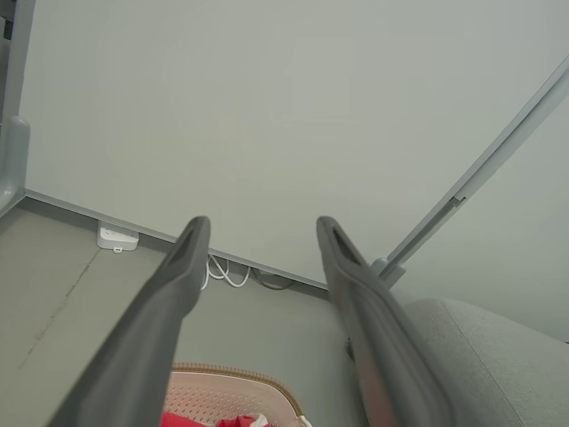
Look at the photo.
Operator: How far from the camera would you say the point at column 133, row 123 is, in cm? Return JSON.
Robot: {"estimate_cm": 56.5}
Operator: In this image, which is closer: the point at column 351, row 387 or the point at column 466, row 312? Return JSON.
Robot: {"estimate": "point at column 466, row 312"}
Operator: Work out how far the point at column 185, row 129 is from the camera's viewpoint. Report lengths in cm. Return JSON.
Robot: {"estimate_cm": 58.7}
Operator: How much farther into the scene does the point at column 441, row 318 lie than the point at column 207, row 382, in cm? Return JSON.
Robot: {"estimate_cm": 14.2}
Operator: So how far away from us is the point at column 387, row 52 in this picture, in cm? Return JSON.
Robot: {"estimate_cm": 55.7}
